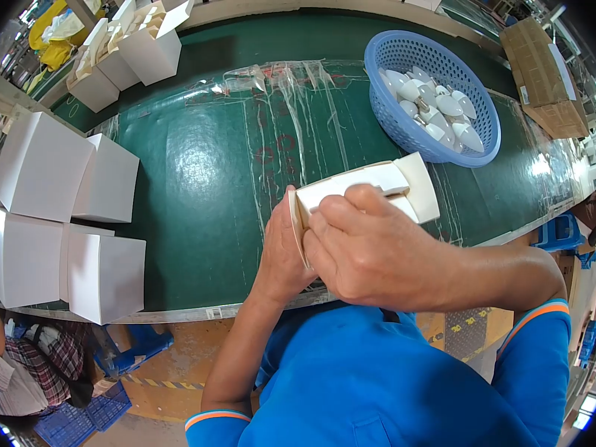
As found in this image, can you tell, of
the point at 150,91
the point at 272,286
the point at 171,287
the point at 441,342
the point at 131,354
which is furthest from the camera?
the point at 441,342

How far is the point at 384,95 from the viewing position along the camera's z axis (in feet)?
0.842

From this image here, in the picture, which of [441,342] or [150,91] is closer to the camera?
[150,91]

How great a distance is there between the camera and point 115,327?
97.5 cm

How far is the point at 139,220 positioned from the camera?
314mm

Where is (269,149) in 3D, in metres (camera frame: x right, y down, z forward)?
(-0.043, -0.116, 0.343)

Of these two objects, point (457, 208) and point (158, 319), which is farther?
point (457, 208)

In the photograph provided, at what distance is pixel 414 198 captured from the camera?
0.215 metres

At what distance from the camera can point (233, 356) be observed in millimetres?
257

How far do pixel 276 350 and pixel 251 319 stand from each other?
119 mm

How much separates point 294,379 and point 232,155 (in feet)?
1.068

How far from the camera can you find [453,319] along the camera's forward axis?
1.103m

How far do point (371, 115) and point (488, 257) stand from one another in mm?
314

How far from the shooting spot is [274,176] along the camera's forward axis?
1.109ft

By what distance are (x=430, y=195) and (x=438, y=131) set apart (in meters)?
0.187

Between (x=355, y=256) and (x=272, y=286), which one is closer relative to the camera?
(x=355, y=256)

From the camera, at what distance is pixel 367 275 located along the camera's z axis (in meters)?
0.136

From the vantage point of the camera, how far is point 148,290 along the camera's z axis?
305mm

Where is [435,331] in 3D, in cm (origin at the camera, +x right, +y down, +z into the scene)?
(83.7, 64.4, 108.2)

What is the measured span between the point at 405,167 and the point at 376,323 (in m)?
0.213

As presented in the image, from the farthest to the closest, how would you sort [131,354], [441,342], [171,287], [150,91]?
[441,342]
[131,354]
[150,91]
[171,287]

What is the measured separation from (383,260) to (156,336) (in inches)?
48.88

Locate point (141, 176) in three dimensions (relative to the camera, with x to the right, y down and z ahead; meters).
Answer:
(-0.270, -0.084, 0.322)
